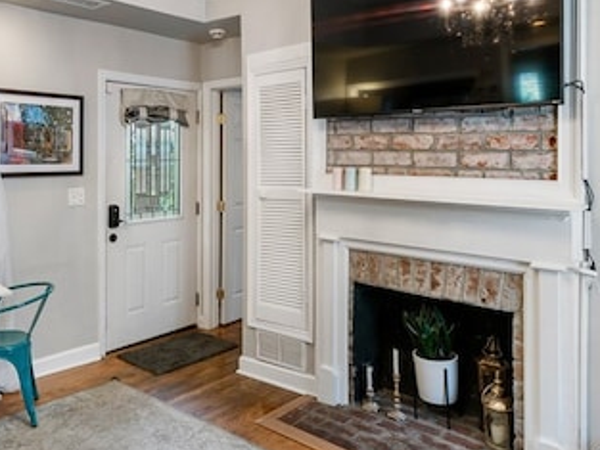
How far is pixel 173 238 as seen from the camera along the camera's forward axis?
4.52 metres

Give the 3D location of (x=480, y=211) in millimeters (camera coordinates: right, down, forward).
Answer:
(828, -64, 2729)

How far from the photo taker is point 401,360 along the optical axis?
11.4ft

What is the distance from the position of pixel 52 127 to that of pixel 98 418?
1.92 m

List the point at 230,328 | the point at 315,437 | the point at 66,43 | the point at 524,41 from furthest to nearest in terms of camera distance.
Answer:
the point at 230,328
the point at 66,43
the point at 315,437
the point at 524,41

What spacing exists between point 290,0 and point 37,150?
1.91 meters

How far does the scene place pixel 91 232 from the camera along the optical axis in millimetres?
3882

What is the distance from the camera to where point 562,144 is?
99.0 inches

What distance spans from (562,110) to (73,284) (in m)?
3.16

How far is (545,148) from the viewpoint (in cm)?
259

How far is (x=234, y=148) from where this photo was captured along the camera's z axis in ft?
15.6

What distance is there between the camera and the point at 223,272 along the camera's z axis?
4790mm

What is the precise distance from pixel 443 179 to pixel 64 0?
2493mm

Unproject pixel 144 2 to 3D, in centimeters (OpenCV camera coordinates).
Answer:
(-101, -143, 344)

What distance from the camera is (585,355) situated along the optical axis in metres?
2.55

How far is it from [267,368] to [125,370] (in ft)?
3.31

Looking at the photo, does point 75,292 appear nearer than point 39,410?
No

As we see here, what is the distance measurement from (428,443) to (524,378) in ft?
1.97

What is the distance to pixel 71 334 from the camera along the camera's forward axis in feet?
12.5

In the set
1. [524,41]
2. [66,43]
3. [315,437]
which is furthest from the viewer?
[66,43]

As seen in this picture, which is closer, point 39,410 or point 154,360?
point 39,410

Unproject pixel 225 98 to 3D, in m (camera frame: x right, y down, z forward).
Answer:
(-0.65, -1.07, 4.62)
